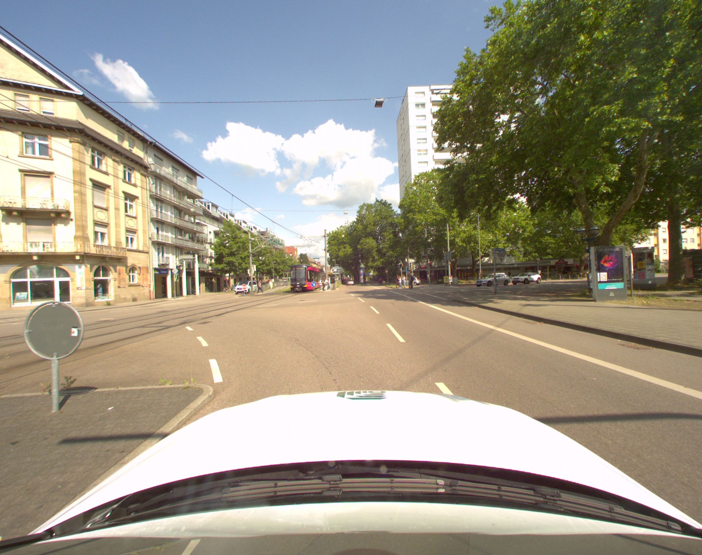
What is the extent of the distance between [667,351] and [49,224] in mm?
38380

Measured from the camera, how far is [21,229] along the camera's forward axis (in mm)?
25346

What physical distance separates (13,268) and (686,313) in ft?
134

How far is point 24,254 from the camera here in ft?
80.7

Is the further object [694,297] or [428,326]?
[694,297]

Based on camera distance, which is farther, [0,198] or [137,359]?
[0,198]

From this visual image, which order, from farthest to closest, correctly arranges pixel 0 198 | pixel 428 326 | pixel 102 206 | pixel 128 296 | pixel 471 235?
pixel 471 235, pixel 128 296, pixel 102 206, pixel 0 198, pixel 428 326

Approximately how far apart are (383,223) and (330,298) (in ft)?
181

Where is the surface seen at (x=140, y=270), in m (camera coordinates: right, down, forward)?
(-23.49, -0.76, 34.11)

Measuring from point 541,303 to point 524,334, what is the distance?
718 centimetres

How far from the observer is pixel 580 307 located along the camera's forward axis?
1157cm

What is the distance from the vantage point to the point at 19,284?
94.7ft

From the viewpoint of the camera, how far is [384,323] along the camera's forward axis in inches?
419

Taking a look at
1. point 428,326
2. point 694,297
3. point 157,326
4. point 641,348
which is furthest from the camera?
point 694,297

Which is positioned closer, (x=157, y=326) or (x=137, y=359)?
(x=137, y=359)

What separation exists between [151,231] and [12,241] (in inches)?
493

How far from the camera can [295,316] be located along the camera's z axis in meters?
13.0

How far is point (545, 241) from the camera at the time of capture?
5369 centimetres

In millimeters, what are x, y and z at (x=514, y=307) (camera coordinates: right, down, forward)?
(7239, 1297, 13153)

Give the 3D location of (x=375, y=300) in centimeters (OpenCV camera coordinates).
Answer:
(169, 153, 2040)

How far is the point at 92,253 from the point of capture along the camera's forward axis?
27.5 meters

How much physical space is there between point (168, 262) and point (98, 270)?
11.3 meters

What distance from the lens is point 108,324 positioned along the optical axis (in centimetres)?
1275
